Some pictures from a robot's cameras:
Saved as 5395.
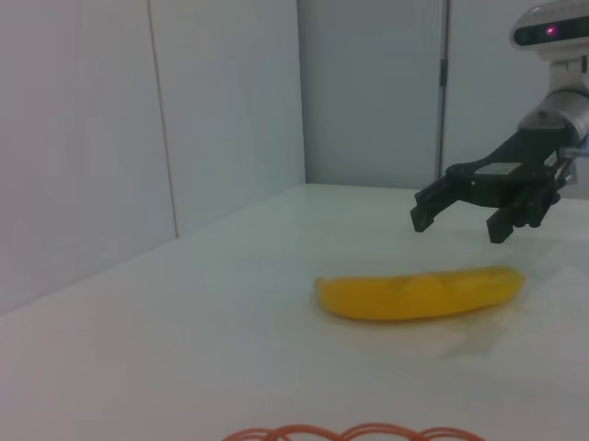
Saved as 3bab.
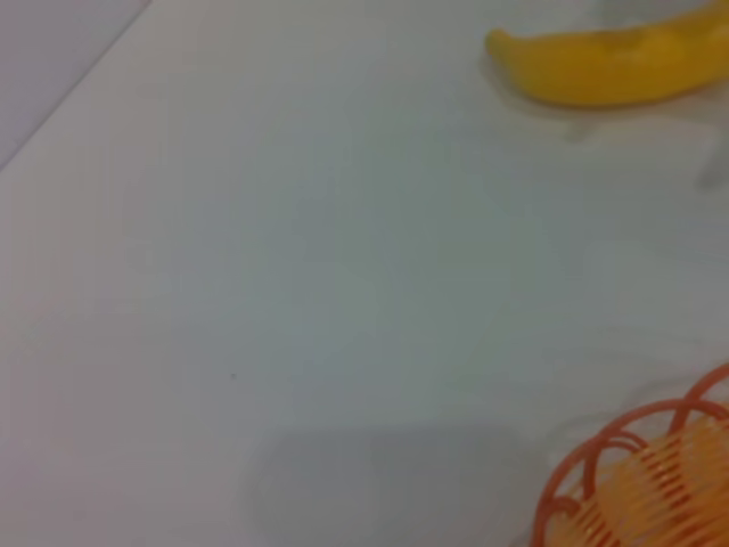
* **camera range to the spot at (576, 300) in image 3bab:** 12 inches
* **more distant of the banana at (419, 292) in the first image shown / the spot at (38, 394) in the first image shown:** the banana at (419, 292) in the first image shown
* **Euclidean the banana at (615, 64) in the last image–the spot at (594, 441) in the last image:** 8 inches
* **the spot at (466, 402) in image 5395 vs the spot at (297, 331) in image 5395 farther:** the spot at (297, 331) in image 5395
